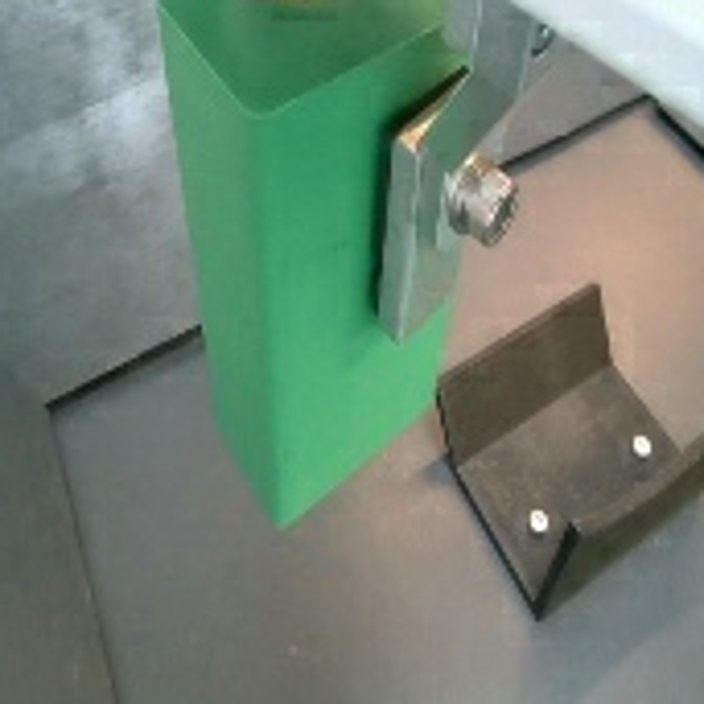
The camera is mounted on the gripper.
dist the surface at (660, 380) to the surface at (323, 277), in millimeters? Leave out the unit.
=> 327
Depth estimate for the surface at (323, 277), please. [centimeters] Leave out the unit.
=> 15.6
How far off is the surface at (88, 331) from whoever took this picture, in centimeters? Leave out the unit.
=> 39.7
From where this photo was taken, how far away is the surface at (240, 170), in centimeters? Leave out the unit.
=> 13.2
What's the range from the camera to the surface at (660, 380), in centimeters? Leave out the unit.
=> 41.3
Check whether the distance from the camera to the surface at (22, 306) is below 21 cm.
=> No
